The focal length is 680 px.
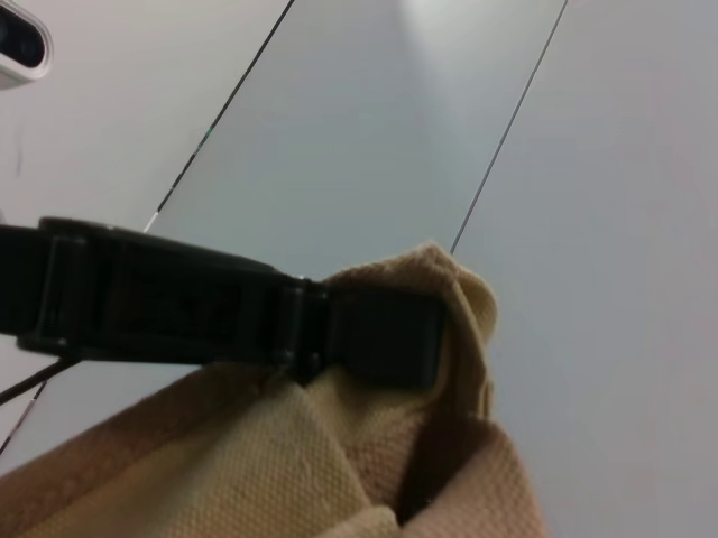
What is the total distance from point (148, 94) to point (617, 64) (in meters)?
0.52

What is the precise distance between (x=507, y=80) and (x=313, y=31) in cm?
31.7

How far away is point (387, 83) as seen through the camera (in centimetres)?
77.2

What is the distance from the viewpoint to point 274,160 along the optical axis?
794 millimetres

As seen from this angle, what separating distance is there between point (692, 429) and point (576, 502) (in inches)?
3.56

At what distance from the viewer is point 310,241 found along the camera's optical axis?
2.289ft

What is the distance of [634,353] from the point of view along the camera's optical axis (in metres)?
0.49

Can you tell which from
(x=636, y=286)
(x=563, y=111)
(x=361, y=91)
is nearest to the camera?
(x=636, y=286)

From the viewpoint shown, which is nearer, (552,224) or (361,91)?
(552,224)

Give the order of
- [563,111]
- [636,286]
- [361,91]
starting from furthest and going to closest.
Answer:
[361,91], [563,111], [636,286]

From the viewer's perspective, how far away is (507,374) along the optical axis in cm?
52.8

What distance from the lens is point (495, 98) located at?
2.249 ft

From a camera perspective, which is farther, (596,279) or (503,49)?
(503,49)

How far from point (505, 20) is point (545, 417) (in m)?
0.45

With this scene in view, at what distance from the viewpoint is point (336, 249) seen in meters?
0.68

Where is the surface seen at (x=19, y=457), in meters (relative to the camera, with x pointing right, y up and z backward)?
(-0.343, -0.185, -0.678)

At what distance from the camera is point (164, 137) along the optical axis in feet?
2.75

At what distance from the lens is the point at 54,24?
71.3 cm

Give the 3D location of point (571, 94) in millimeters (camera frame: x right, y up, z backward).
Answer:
(193, 166, -644)

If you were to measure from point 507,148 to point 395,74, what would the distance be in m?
0.20

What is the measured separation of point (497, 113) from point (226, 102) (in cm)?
39.3

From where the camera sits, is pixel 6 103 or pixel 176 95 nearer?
pixel 6 103

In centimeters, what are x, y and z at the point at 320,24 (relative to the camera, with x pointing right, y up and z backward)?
(-6.1, 32.4, -89.7)
